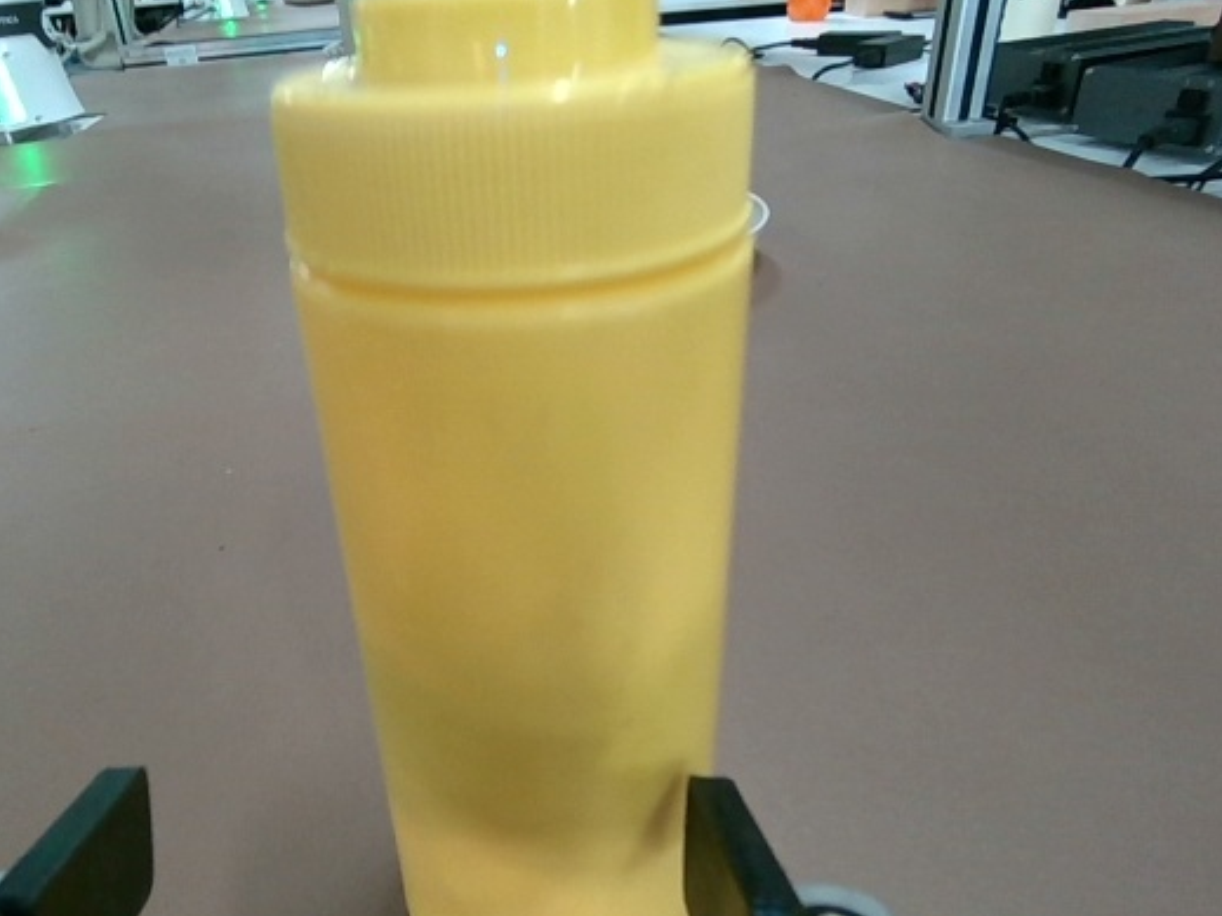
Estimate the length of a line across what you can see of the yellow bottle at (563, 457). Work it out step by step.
Real size ≈ 5.3 cm
Edges: (326, 455), (733, 460)
Size in pixels = √((733 − 326)² + (460 − 455)²) = 407 px
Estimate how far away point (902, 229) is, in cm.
56.2
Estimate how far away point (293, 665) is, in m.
0.261
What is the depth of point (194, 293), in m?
0.562
